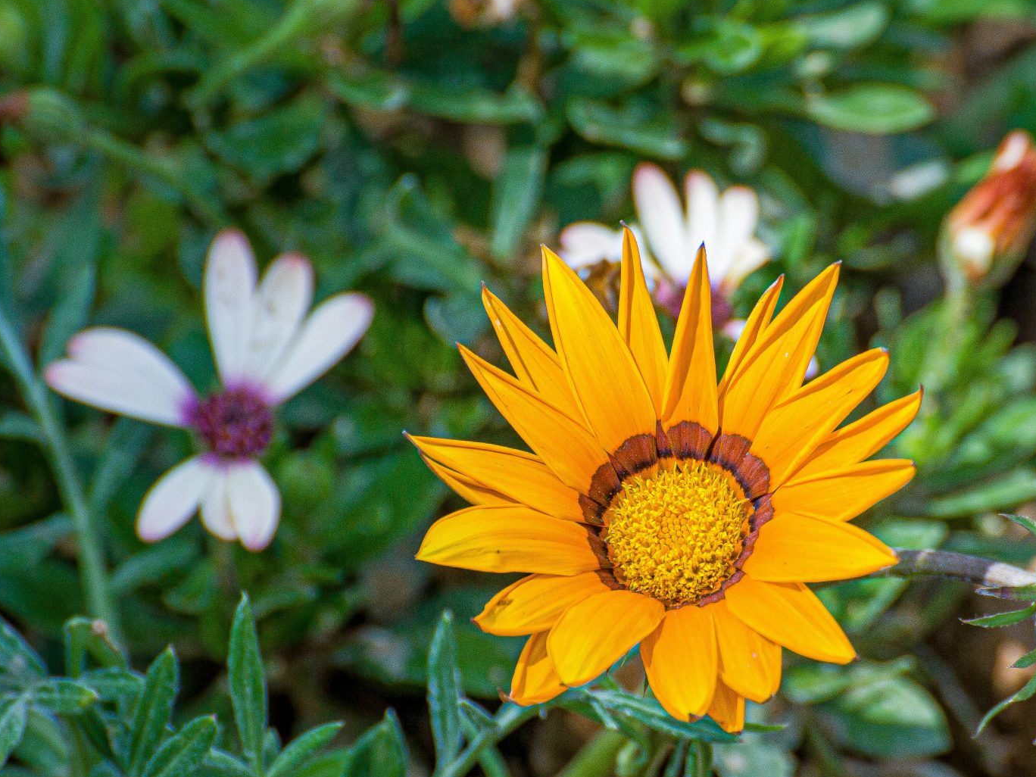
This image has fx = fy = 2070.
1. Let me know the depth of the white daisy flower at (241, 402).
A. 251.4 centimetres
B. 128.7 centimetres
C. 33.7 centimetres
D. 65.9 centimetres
C
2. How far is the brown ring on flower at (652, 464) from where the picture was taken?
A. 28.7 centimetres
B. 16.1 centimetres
A
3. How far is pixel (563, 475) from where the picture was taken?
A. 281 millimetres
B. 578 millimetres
A
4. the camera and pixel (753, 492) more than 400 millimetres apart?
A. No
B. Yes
A
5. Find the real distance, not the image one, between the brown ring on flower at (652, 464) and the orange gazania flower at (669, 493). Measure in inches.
0.2 inches.
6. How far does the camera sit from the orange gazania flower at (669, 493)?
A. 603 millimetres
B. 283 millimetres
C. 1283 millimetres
B
